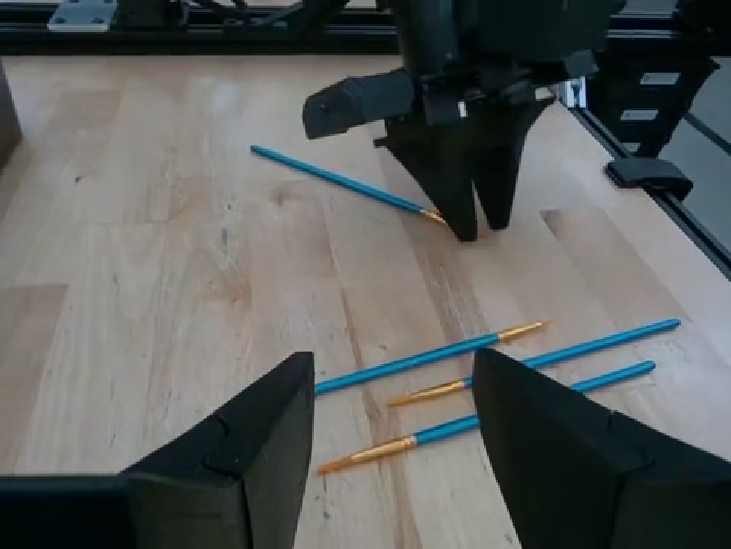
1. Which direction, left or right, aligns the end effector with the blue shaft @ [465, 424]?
Right.
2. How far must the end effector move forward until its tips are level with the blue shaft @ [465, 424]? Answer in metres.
0.082 meters.
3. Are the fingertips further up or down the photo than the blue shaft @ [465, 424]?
Up.
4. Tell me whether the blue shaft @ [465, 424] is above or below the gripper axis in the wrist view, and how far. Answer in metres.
Down 0.076 meters.
